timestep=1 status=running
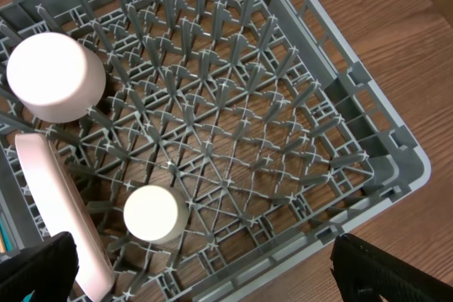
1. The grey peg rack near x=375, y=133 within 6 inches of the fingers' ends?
No
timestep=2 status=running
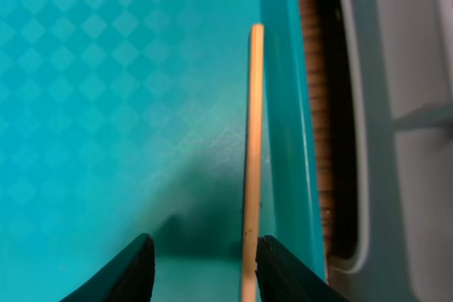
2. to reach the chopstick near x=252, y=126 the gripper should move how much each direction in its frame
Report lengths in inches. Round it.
Move 1 inch right, 1 inch up and 2 inches forward.
